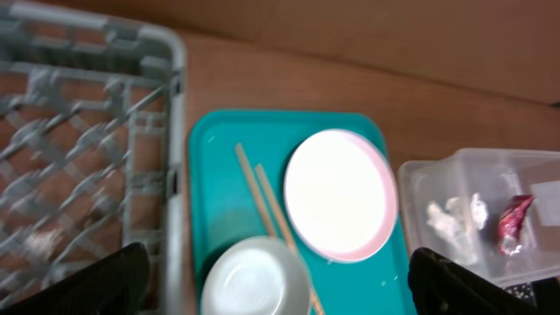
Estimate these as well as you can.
> Please estimate the fingertips' distance from the bowl at pixel [339, 179]. (in cm) Format: JSON
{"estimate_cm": 34}
> I want to know the distance between the gripper fingertips and the teal tray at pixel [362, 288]. (in cm) Format: JSON
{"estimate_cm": 36}
